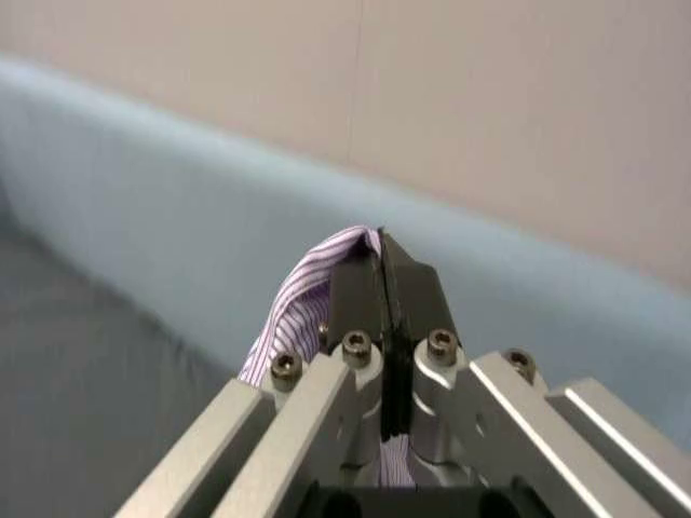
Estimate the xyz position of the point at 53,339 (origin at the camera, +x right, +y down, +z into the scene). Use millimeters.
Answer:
(-634, 129, 762)

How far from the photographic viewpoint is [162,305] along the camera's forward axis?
910 mm

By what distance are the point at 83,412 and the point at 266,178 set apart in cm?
46.1

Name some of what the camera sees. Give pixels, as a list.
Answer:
- striped cloth (297, 297)

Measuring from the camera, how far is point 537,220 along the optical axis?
536mm

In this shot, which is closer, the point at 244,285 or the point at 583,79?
the point at 583,79

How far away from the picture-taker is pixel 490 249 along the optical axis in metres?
0.546

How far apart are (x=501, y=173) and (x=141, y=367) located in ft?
2.538

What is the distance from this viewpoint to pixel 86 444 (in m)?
0.579

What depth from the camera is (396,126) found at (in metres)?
0.607

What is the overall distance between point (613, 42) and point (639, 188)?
0.483 ft

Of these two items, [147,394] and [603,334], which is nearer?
[603,334]

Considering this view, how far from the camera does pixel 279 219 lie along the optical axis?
2.241ft

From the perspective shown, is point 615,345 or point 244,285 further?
point 244,285

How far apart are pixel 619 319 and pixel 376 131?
1.383 ft

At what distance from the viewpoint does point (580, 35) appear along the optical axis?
0.455m

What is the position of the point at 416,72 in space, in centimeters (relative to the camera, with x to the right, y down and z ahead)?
(12.0, -23.0, 56.9)

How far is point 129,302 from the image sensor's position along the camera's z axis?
951 mm
